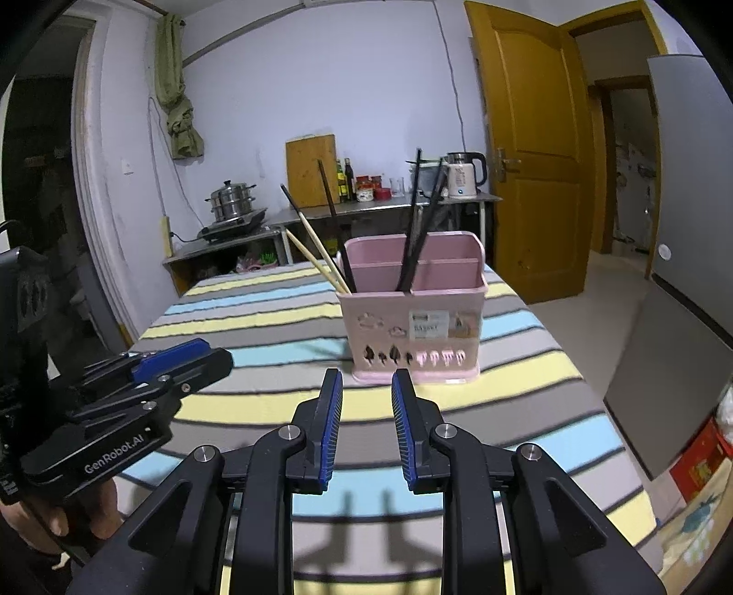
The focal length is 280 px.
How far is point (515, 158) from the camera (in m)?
1.217
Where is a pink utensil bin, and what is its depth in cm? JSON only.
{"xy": [426, 331], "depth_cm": 27.2}
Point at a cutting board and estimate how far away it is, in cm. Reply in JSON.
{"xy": [303, 154], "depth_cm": 149.9}
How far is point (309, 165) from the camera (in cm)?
152.3
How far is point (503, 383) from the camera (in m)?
0.273
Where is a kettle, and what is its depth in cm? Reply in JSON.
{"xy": [462, 172], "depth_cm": 118.2}
